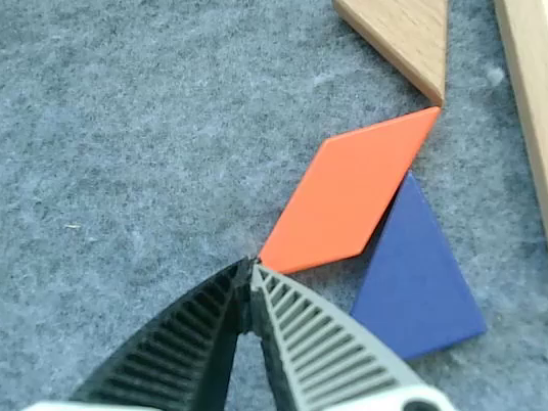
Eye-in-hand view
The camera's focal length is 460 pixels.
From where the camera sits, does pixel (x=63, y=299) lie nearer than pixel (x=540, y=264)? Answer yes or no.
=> No
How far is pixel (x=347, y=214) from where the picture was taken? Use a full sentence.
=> The distance between the lens and pixel (x=347, y=214) is 5.1 inches.
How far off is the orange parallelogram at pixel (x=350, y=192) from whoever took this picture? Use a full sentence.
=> By my estimate, the orange parallelogram at pixel (x=350, y=192) is 5.2 inches from the camera.
